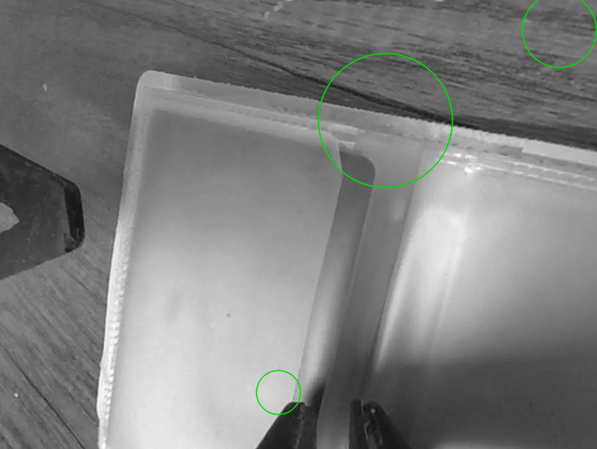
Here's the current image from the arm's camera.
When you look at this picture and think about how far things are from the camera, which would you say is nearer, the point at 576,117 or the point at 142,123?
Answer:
The point at 576,117.
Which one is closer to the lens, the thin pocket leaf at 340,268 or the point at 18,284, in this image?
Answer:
The thin pocket leaf at 340,268.
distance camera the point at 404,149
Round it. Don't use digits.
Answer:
Nine centimetres.
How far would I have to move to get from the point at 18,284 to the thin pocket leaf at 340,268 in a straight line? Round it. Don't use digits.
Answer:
Sixteen centimetres.
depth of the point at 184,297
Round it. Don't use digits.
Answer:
Eleven centimetres.
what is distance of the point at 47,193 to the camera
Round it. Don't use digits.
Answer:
Eleven centimetres.
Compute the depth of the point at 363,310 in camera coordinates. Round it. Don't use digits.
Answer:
Nine centimetres.
